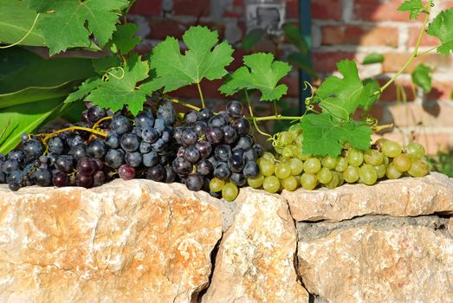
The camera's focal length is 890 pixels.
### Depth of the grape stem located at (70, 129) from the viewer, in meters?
approx. 0.945 m

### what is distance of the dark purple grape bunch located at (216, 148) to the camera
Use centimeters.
approx. 92.9 cm

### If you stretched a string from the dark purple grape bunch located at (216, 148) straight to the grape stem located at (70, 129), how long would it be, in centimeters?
approx. 15.6 cm

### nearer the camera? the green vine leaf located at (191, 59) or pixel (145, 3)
the green vine leaf located at (191, 59)

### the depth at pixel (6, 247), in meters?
approx. 0.883 m

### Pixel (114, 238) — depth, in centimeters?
approx. 89.4 cm

